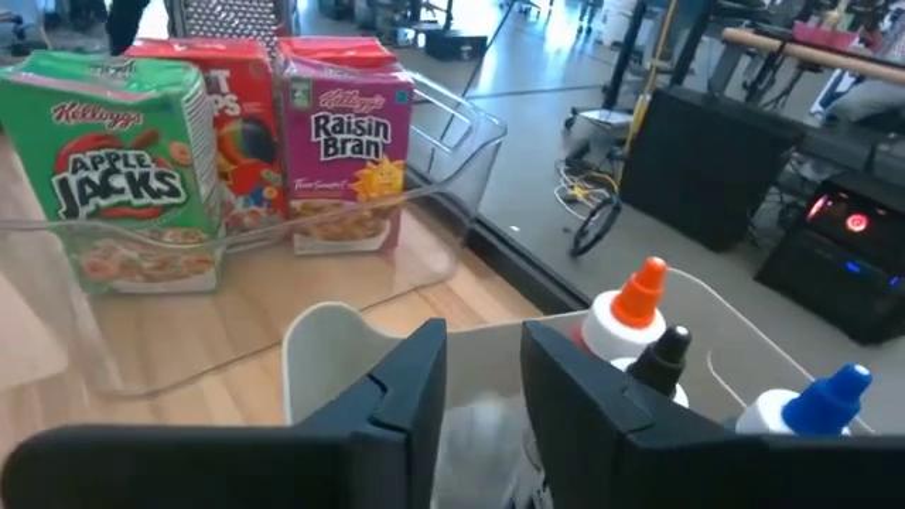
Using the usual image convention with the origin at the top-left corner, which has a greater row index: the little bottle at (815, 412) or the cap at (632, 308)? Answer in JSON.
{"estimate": "the little bottle"}

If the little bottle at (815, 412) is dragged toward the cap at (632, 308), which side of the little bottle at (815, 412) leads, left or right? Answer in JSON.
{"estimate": "left"}

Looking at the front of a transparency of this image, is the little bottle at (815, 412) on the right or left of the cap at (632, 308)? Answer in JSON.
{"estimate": "right"}

